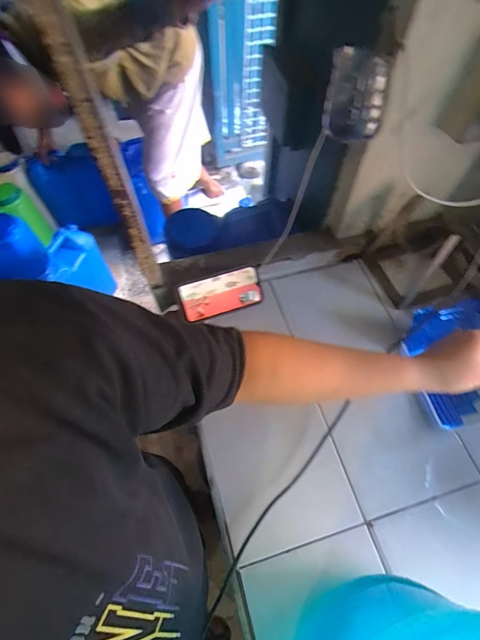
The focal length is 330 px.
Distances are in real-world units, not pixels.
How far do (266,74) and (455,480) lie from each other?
931 millimetres

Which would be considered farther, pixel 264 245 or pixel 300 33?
pixel 300 33

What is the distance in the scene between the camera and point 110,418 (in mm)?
185

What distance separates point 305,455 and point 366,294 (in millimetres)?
343

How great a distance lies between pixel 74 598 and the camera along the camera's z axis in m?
0.166

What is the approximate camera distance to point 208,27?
6.406 feet

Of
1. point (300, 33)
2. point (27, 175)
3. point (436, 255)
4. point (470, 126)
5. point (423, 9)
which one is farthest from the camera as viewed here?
point (27, 175)

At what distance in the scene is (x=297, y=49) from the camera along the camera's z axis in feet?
2.734

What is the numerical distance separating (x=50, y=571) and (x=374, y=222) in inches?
27.49

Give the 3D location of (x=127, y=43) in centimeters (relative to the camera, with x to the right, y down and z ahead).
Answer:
(-25.0, -61.4, 74.2)

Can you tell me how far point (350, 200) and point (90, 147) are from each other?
43.2cm

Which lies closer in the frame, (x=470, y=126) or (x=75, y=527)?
(x=75, y=527)

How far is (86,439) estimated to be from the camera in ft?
0.575

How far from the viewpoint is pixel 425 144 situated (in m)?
0.509

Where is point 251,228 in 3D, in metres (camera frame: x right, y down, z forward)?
(0.026, -0.209, 0.763)

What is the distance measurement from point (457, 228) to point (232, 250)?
0.468 meters

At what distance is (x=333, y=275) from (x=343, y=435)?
0.315 meters

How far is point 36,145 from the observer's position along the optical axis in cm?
147.7

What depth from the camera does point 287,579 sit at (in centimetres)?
45.5

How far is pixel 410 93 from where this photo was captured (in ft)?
1.454

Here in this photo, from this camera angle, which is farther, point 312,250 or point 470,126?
point 312,250

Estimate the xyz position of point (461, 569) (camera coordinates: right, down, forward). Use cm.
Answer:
(29.9, 33.6, 45.1)

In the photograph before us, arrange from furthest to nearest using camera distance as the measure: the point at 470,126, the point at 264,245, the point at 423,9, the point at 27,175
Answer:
1. the point at 27,175
2. the point at 264,245
3. the point at 470,126
4. the point at 423,9
